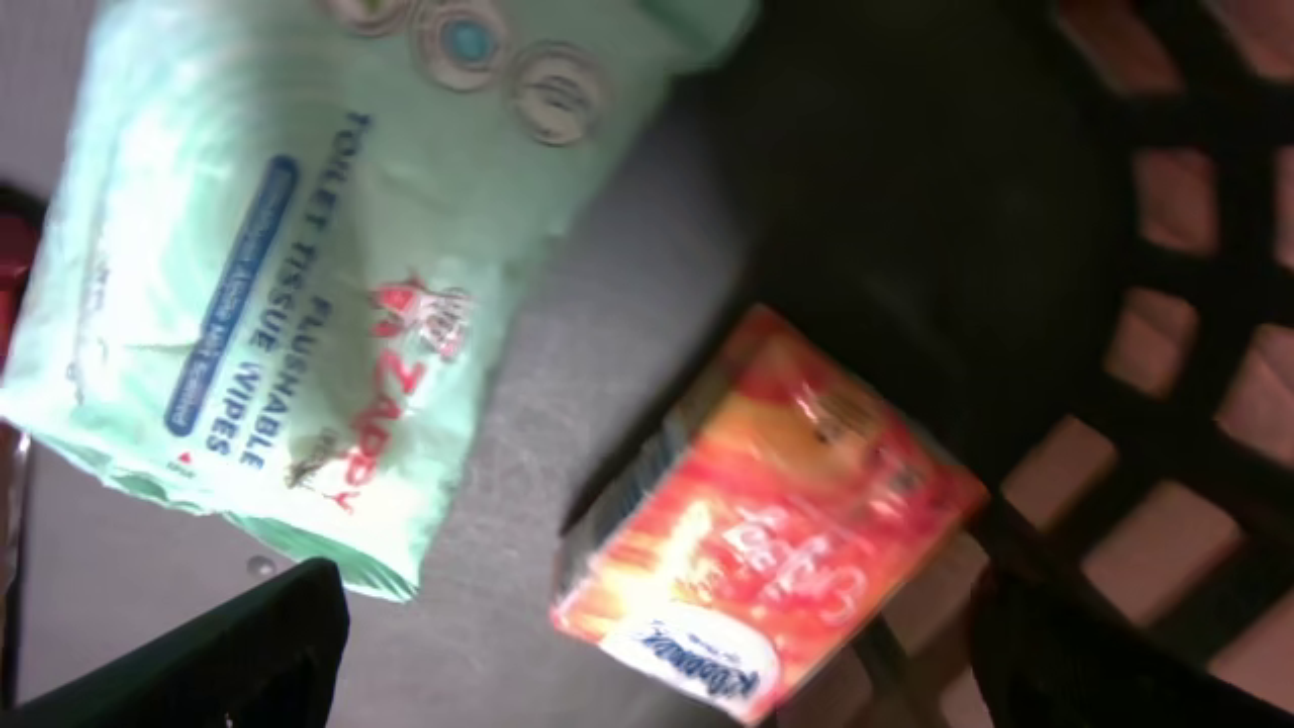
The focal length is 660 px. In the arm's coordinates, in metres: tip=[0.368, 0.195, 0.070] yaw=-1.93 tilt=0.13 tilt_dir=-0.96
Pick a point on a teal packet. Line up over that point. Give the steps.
Teal packet: at (344, 154)
Going straight down, the gripper lands at: (633, 450)
Offset right in the image ~ -0.046 m
Offset up in the image ~ 0.060 m
Image right, in the arm's axes = (cos(yaw), sin(yaw)) = (cos(-1.93), sin(-1.93)) = (-0.352, -0.936)
Image up, in the arm's axes = (-sin(yaw), cos(yaw)) = (0.936, -0.352)
Move = offset right * image right + offset up * image up = -0.046 * (-0.352, -0.936) + 0.060 * (0.936, -0.352) = (0.072, 0.022) m
Target = tip + move = (0.368, 0.195) + (0.072, 0.022) = (0.440, 0.217) m
Length of the move = sqrt(0.072**2 + 0.022**2) = 0.075 m
Lined up already (within 0.02 m)? 0.075 >= 0.02, so no
